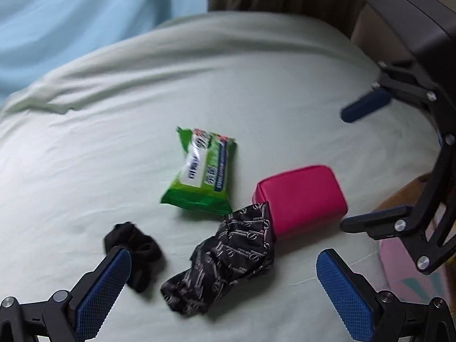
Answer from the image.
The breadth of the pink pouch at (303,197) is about 5.9cm.
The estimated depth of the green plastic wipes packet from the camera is 21.8cm.
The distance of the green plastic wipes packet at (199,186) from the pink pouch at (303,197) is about 10.3cm.
